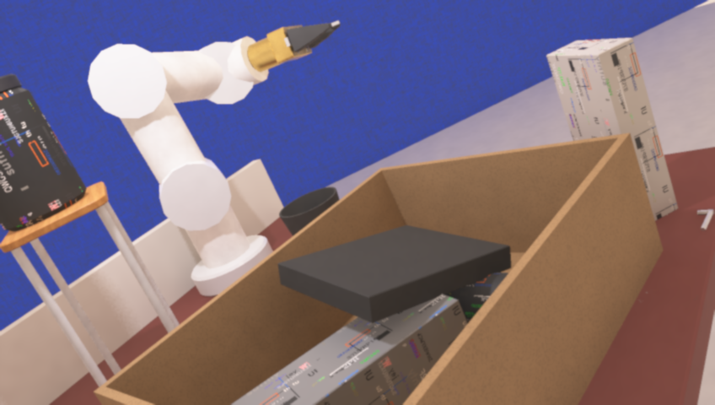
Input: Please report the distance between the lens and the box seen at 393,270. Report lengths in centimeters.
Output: approx. 53.2 centimetres
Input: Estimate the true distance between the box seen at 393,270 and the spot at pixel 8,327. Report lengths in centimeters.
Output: approx. 56.5 centimetres
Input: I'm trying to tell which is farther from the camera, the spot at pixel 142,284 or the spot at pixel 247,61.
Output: the spot at pixel 247,61
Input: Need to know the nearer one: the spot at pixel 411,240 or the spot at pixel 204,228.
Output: the spot at pixel 411,240
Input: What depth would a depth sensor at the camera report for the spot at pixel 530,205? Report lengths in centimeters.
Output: approx. 63.9 centimetres
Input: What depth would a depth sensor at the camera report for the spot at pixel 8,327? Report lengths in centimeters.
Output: approx. 80.9 centimetres
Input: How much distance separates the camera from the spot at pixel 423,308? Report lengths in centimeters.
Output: approx. 51.2 centimetres
